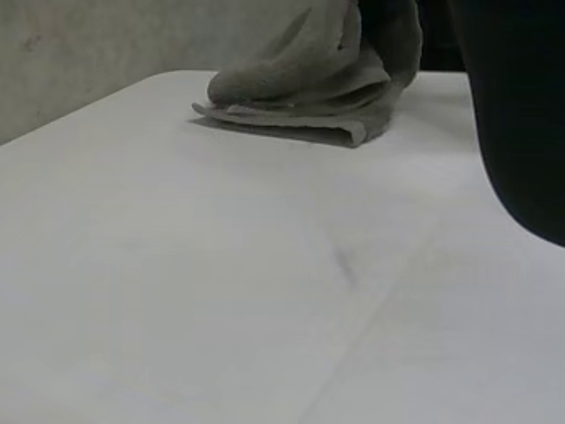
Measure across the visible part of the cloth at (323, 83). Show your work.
Real size ≈ 18.6 cm
Endpoints: (268, 130), (416, 6)
Size in the image = √((416 - 268)² + (130 - 6)²) = 193 px
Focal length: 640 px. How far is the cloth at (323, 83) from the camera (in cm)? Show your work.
Distance = focal length · real size / size in the image = 640 · 18.6 / 193 = 61.7 cm
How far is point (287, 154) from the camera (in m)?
0.601
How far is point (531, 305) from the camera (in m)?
0.346
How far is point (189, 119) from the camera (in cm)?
75.7
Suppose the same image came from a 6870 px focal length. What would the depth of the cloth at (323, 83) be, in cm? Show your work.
Distance = focal length · real size / size in the image = 6870 · 18.6 / 193 = 662.1 cm
